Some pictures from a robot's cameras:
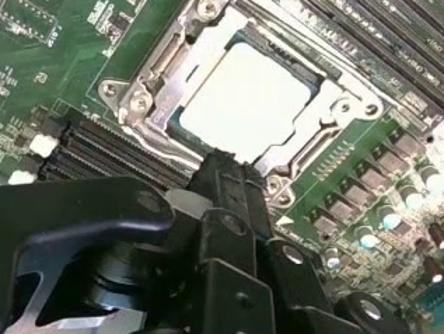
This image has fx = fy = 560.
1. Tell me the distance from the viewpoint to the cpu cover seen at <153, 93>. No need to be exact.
224 mm
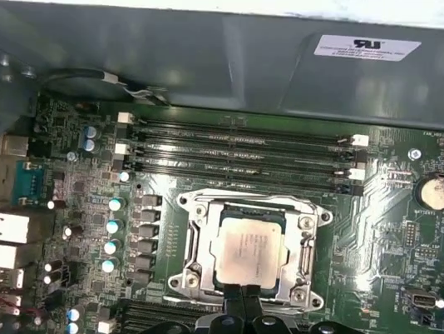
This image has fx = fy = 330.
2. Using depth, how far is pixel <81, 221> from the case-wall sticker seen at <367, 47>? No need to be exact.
203 mm
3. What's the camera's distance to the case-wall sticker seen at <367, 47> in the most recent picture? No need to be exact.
108 mm
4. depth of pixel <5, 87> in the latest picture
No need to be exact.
169 mm
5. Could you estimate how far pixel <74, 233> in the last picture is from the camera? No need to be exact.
217 mm
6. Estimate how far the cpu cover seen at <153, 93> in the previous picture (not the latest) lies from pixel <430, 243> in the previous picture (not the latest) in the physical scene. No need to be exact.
157 mm
